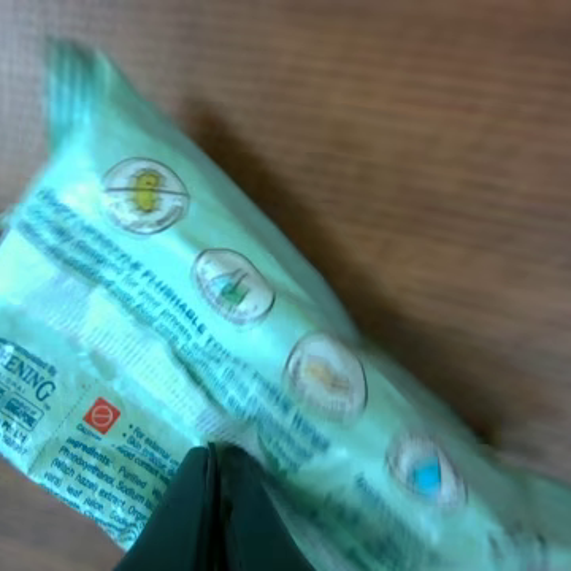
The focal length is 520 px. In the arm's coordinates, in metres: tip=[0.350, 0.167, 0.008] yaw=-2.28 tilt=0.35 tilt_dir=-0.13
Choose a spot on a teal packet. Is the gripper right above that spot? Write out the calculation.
Teal packet: at (146, 335)
Where the gripper would land: (234, 427)
Error right in the picture ≈ -0.011 m
Error up in the picture ≈ 0.026 m
Picture right, in the arm's axes = (cos(yaw), sin(yaw)) = (cos(-2.28), sin(-2.28)) = (-0.651, -0.759)
Picture up, in the arm's axes = (-sin(yaw), cos(yaw)) = (0.759, -0.651)
Move = error right * picture right + error up * picture up = -0.011 * (-0.651, -0.759) + 0.026 * (0.759, -0.651) = (0.027, -0.009) m
Target = tip + move = (0.350, 0.167) + (0.027, -0.009) = (0.377, 0.158) m
Distance to move = sqrt(0.027^2 + (-0.009)^2) = 0.028 m
Lined up (within 0.02 m)? 0.028 >= 0.02, so no
